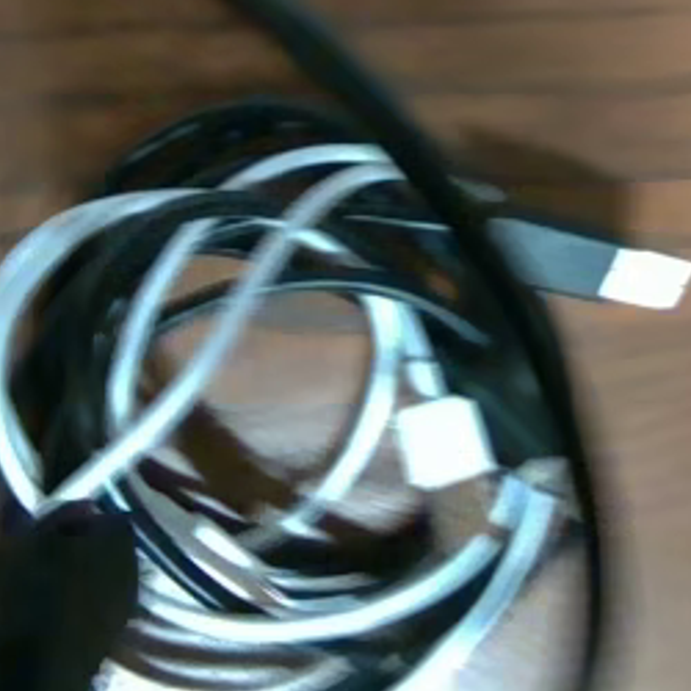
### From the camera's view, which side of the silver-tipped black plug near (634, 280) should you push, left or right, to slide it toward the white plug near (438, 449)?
Right

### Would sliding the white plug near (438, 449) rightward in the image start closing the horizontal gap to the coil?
No

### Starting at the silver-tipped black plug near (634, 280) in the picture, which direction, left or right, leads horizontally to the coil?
Left

